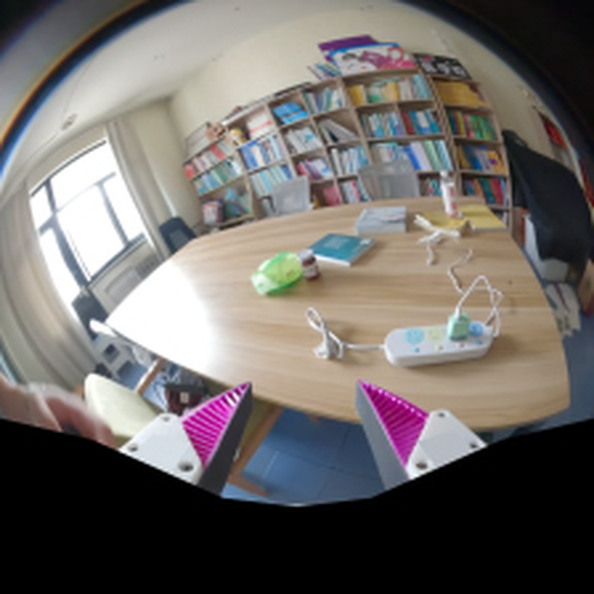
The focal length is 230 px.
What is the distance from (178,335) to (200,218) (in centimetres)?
284.5

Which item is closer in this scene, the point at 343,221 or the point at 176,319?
the point at 176,319

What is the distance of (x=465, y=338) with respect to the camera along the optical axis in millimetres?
353

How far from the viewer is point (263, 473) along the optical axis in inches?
39.00

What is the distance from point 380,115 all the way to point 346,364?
2.145 meters

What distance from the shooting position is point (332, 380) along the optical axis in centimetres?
44.4

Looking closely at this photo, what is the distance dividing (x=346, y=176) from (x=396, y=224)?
4.926 ft

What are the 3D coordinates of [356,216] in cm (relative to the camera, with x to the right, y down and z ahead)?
(30.7, -41.7, 112.7)

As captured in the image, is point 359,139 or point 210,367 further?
point 359,139

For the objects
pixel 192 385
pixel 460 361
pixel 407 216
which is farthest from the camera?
pixel 407 216

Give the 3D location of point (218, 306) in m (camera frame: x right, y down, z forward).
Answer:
(-0.301, 0.037, 0.855)

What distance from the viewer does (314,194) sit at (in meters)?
2.320

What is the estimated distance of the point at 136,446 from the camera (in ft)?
0.202

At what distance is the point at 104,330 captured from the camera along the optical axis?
3.496 ft

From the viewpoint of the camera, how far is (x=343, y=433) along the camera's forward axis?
1.073m

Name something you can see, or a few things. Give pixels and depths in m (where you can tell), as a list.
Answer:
- white model plane (446, 234): 0.708 m
- white power strip (436, 340): 0.379 m
- teal book (343, 250): 0.819 m
- round wooden table (239, 319): 0.736 m
- window (86, 213)
- white charger (457, 327): 0.347 m

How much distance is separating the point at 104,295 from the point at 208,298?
7.096ft

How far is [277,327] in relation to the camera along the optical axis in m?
0.639
